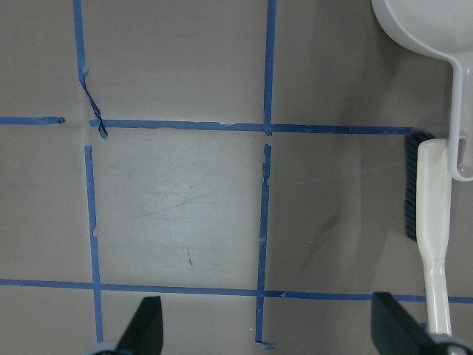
* **lateral and vertical gripper move to the handle at [434, 180]:** Right: 21.4 cm, up: 2.8 cm.
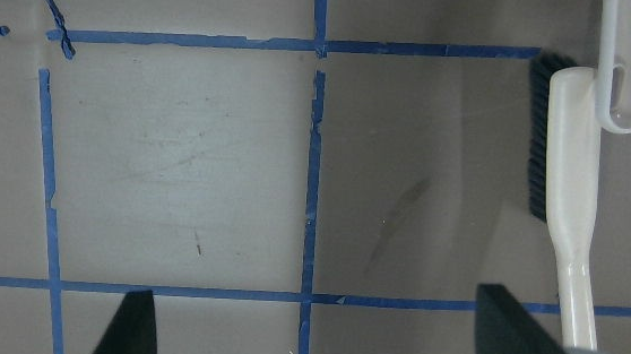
* **lateral and vertical gripper move to the handle at [575, 130]:** Right: 21.7 cm, up: 1.5 cm.
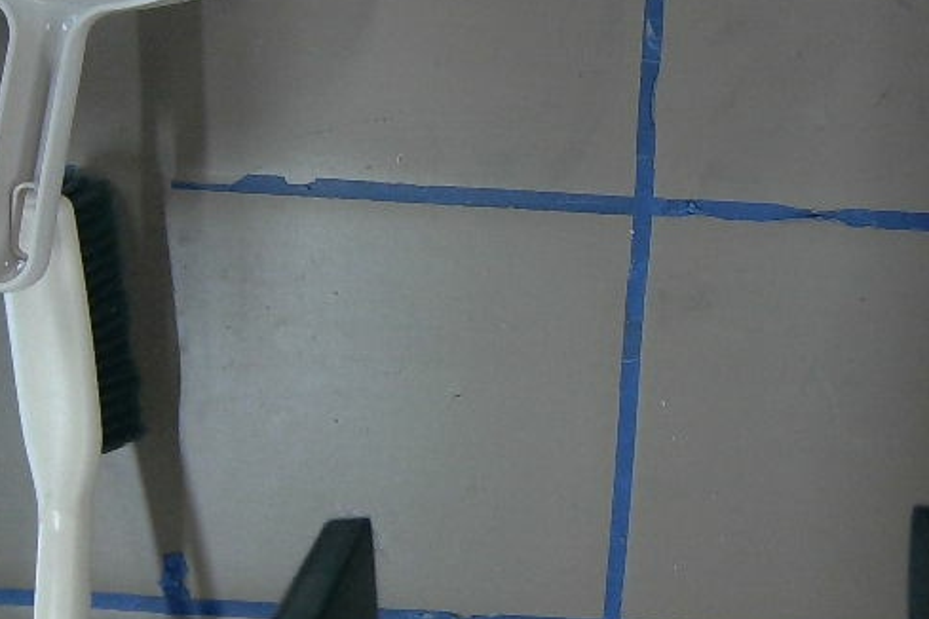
* **lateral and vertical gripper move to the handle at [44, 57]:** Left: 24.7 cm, up: 10.1 cm.
